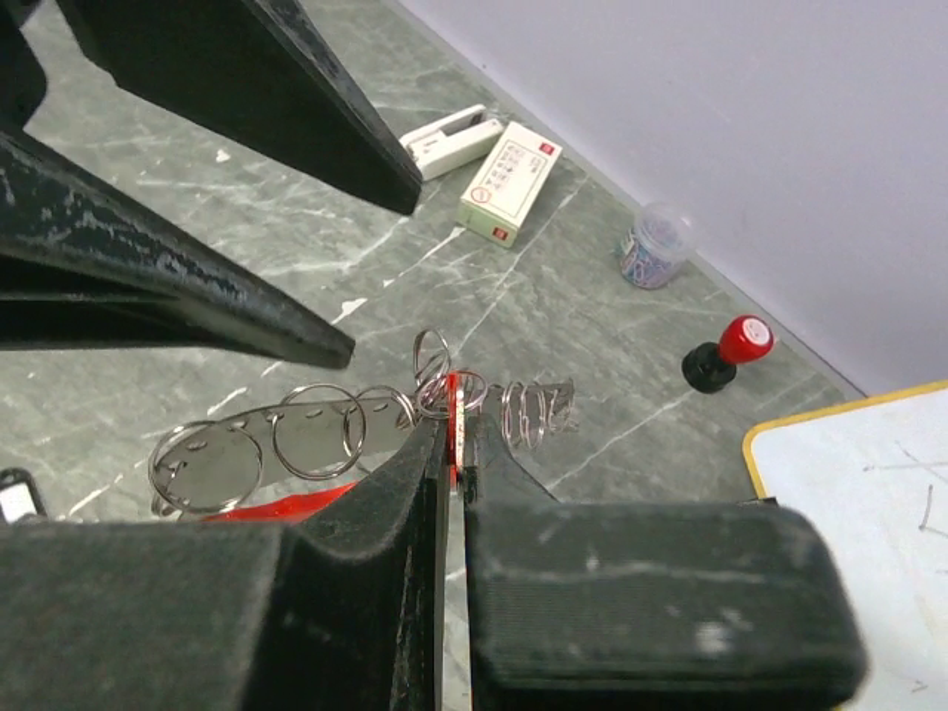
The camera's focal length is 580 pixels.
What's the actual width across the small box at pixel 498,199 (inches)? Format: JSON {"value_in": 2.1}
The white stapler at pixel 459,139 to the whiteboard at pixel 861,467, how far (inches)? Format: JSON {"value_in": 16.5}
How much distance separates the camera from the white stapler at pixel 459,139 (inches)? Format: JSON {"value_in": 20.7}
